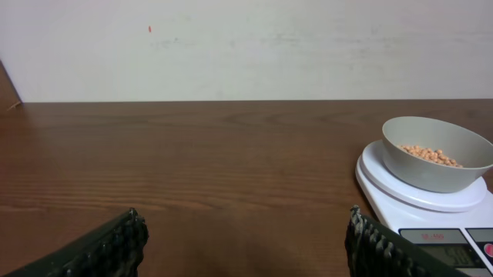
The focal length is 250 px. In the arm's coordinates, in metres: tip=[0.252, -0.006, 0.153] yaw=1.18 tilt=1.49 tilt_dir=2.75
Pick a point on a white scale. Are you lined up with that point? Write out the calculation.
White scale: at (442, 220)
Where the gripper would land, going straight down: below the picture
Offset right in the picture ≈ 0.212 m
Offset up in the picture ≈ 0.123 m
Picture right, in the arm's axes = (cos(yaw), sin(yaw)) = (cos(1.18), sin(1.18)) = (0.381, 0.925)
Picture up, in the arm's axes = (-sin(yaw), cos(yaw)) = (-0.925, 0.381)
Move = offset right × picture right + offset up × picture up = 0.212 × (0.381, 0.925) + 0.123 × (-0.925, 0.381) = (-0.033, 0.243) m
Goal = tip + move = (0.252, -0.006) + (-0.033, 0.243) = (0.219, 0.237) m
Distance to move = √((-0.033)² + 0.243²) = 0.245 m
Lined up (within 0.02 m)? 0.245 ≥ 0.02, so no
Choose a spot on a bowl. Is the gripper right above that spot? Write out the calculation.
Bowl: at (434, 134)
Where the gripper would land, going straight down: below the picture
Offset right in the picture ≈ 0.256 m
Offset up in the picture ≈ 0.233 m
Picture right, in the arm's axes = (cos(yaw), sin(yaw)) = (cos(1.18), sin(1.18)) = (0.381, 0.925)
Picture up, in the arm's axes = (-sin(yaw), cos(yaw)) = (-0.925, 0.381)
Move = offset right × picture right + offset up × picture up = 0.256 × (0.381, 0.925) + 0.233 × (-0.925, 0.381) = (-0.118, 0.326) m
Goal = tip + move = (0.252, -0.006) + (-0.118, 0.326) = (0.134, 0.320) m
Distance to move = √((-0.118)² + 0.326²) = 0.347 m
Lined up (within 0.02 m)? 0.347 ≥ 0.02, so no
